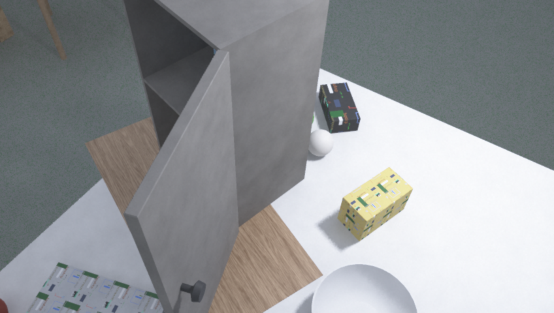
farther from camera: pixel (x=206, y=311) than the ball near (x=321, y=143)? Yes or no? No
Now determine: pixel (x=411, y=296) or the box near (x=339, y=107), which is farther from the camera? box near (x=339, y=107)
Roughly how far is pixel (x=200, y=297) from the ball near (x=321, y=143) in the actual scene? (in cm) Leave out the unit. 46.8
